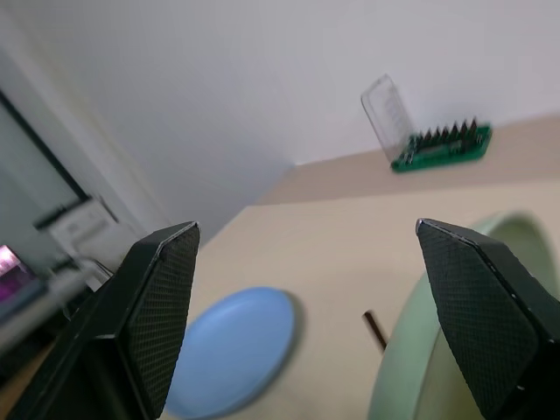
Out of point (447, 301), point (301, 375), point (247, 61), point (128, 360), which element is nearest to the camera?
point (128, 360)

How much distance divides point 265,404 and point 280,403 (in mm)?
18

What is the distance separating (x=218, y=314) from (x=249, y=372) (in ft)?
0.439

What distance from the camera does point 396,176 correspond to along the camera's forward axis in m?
0.637

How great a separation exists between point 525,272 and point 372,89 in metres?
0.645

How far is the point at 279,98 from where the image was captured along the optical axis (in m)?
0.849

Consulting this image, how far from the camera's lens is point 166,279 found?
0.075 metres

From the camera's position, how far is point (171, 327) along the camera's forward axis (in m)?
0.078

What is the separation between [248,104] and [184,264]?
2.892ft

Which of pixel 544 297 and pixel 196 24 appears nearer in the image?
pixel 544 297

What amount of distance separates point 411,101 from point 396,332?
66.0cm

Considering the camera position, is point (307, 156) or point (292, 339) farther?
point (307, 156)

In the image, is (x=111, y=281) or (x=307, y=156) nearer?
(x=111, y=281)

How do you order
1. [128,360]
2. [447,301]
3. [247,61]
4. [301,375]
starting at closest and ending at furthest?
[128,360] → [447,301] → [301,375] → [247,61]

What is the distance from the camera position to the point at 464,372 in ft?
0.260

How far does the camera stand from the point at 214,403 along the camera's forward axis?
14.95 inches

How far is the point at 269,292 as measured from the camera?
49.0 centimetres

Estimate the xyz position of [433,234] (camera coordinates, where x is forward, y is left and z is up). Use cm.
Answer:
(9.4, -4.3, -0.7)

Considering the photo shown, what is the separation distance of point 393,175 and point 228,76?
510 mm

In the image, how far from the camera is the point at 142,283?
6.5 centimetres

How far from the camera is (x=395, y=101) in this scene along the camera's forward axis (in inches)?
27.02

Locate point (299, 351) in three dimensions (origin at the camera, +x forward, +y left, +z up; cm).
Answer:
(39.3, -2.8, -16.2)

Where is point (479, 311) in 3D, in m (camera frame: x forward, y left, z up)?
(0.072, -0.043, -0.022)
